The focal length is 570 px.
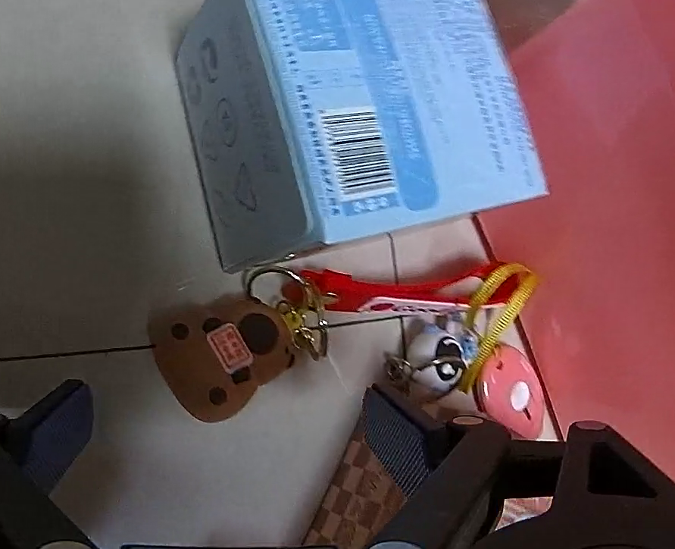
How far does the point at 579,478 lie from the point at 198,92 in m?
0.157

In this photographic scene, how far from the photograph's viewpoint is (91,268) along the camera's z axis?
171 mm

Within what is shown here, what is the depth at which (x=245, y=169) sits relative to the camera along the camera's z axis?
0.516 feet

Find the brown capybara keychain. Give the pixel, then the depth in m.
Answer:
(225, 361), 0.161 m

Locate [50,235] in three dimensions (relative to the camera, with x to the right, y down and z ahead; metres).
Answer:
(-0.092, -0.013, 0.165)

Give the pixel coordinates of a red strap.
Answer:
(365, 289)

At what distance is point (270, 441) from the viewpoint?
0.197m

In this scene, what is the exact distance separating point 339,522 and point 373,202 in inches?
4.52

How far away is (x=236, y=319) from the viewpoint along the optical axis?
0.171 metres

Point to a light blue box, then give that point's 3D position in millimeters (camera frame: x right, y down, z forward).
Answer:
(357, 107), at (6, -43, 142)

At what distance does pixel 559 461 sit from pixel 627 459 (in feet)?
0.043

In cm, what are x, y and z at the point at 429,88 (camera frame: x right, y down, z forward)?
(2.8, -5.3, 15.6)

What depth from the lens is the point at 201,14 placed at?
15.8 centimetres

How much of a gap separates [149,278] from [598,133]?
16.3 cm

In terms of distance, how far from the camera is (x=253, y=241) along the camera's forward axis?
16.5cm

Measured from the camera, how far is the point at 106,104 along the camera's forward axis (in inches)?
7.02

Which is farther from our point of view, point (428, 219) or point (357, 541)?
point (357, 541)

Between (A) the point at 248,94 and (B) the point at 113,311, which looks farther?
(B) the point at 113,311

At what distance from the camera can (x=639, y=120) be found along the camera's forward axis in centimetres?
16.1

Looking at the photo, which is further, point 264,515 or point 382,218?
point 264,515
